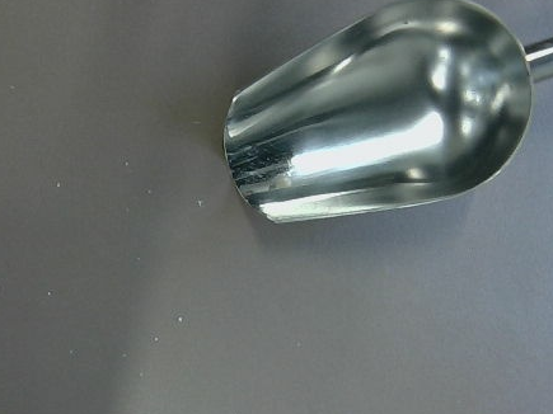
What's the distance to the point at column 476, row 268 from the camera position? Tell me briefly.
Looks like 0.331 m.
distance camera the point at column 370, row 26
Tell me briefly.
Around 0.294 m.
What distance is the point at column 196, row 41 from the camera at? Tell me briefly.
The camera is 0.317 m from the point at column 196, row 41.
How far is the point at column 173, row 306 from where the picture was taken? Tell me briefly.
Approximately 0.311 m.
